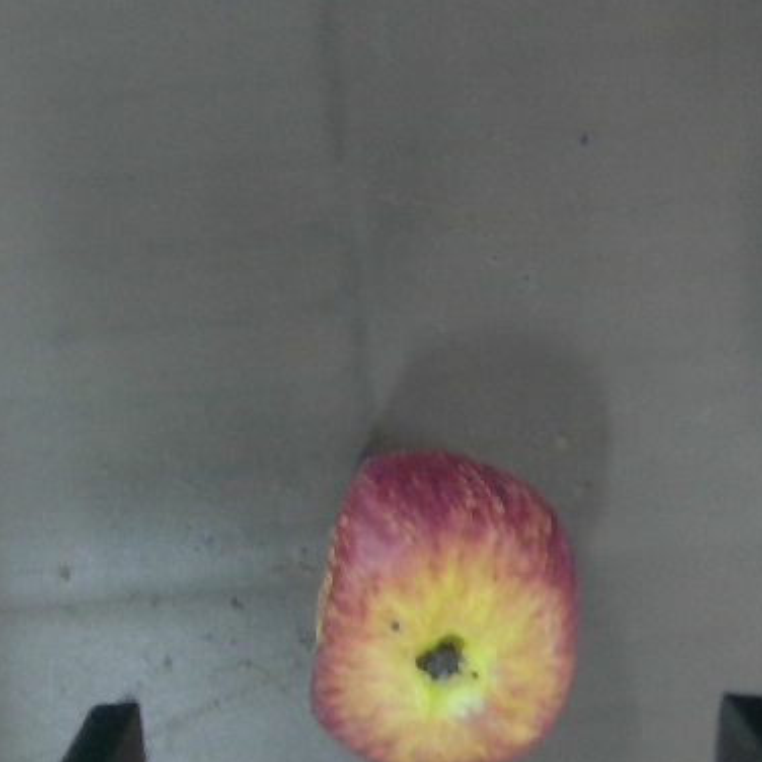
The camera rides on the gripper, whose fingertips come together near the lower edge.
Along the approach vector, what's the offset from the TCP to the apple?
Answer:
3.0 cm
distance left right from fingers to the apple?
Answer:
right by 0.6 cm
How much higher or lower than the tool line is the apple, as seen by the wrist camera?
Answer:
up by 1.3 cm
